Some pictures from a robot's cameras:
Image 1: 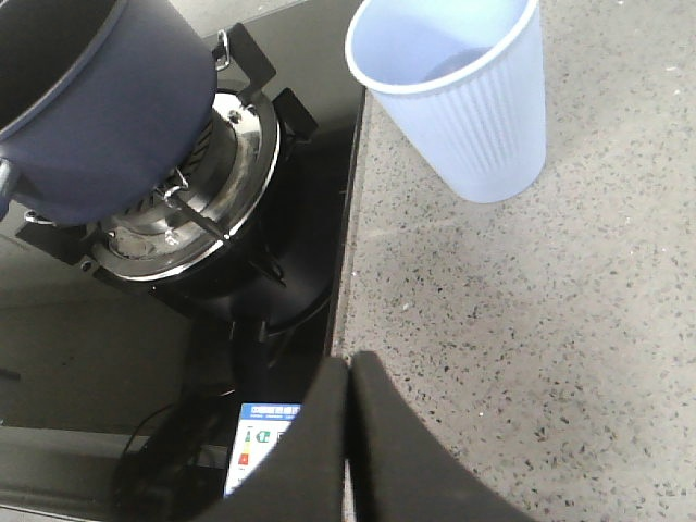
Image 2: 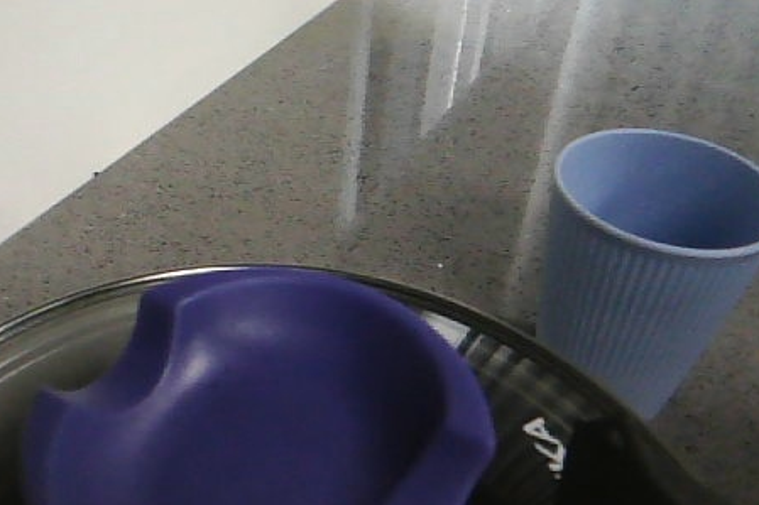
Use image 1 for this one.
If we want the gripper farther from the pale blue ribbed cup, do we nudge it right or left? Left
